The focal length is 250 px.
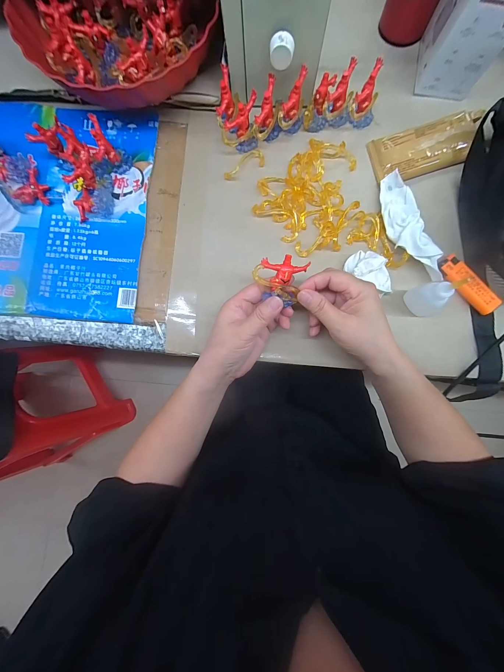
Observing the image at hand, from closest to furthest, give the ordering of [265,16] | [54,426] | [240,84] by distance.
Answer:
[265,16] < [240,84] < [54,426]

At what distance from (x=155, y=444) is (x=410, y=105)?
54.4cm

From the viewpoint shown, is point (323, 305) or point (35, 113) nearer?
point (323, 305)

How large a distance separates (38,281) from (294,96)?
1.295 feet

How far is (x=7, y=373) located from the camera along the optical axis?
651mm

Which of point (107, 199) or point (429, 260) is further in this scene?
point (107, 199)

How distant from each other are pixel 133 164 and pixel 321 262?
283 millimetres

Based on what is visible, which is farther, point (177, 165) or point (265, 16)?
point (177, 165)

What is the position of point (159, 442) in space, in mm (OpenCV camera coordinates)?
(-109, 126, 292)

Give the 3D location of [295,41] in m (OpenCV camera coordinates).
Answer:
(0.047, -0.318, 0.267)

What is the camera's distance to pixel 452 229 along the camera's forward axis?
316 millimetres

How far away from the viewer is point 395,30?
0.332 metres

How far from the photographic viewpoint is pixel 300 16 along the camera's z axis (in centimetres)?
24.9

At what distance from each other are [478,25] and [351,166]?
0.535ft

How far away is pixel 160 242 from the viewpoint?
1.073ft

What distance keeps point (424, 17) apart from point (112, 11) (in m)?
0.394

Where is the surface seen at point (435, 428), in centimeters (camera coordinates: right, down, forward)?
(20.2, 10.2, 27.2)

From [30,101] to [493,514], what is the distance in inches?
29.07

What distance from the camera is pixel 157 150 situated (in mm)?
338

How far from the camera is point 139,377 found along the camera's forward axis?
109.3cm

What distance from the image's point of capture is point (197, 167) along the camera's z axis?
33.5 centimetres

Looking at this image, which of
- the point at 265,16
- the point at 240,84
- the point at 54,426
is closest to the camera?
the point at 265,16

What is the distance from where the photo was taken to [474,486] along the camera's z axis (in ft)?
0.856
